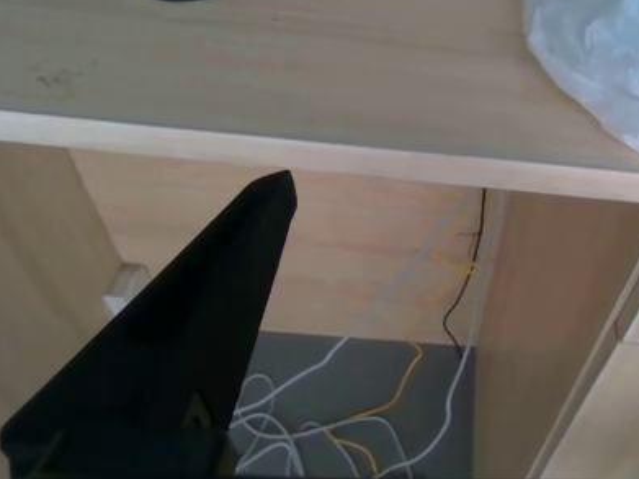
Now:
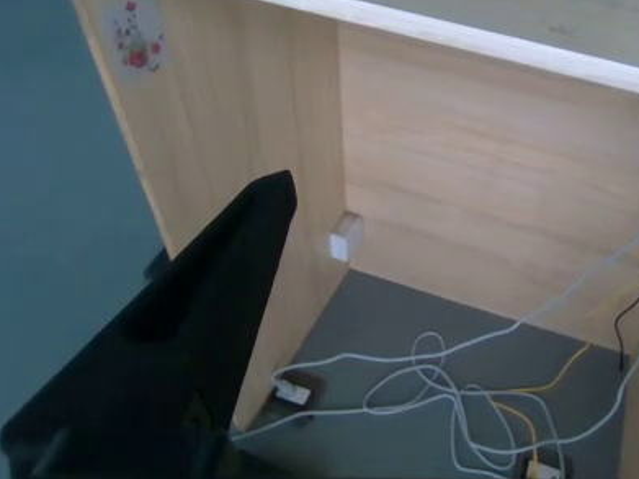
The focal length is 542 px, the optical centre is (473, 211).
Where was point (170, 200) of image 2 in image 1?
out of view
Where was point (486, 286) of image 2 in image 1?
[307, 310]
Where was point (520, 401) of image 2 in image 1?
[362, 428]
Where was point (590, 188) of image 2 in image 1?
[375, 194]
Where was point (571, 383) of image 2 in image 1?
[413, 393]
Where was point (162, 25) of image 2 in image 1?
out of view
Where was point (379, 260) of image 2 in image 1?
hidden
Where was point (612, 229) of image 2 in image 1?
[412, 231]
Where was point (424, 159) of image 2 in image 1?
[185, 192]
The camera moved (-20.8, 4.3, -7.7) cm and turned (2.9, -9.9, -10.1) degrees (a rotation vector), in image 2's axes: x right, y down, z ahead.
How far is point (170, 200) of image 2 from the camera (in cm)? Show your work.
Same point in image 1: out of view, so can't triangulate
Depth by eye ≈ 64.6 cm
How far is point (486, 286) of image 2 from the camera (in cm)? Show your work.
Same point in image 1: (307, 310)
Lens distortion: small
Without the rotation = (307, 310) rotated by (-2.9, 9.9, 10.1) degrees = (387, 312)
Shift in x = 387 − 486 = -99 px
Pixels from centre = 387 − 473 = -86 px
Depth = (focal length × move right − pixels from centre × move ahead) ÷ shift = (542 × (-20.8) − (-86) × (-7.7)) ÷ (-99) = (-11273.6 − 662.2) ÷ (-99) = -11935.8 ÷ (-99) = 120.6 cm
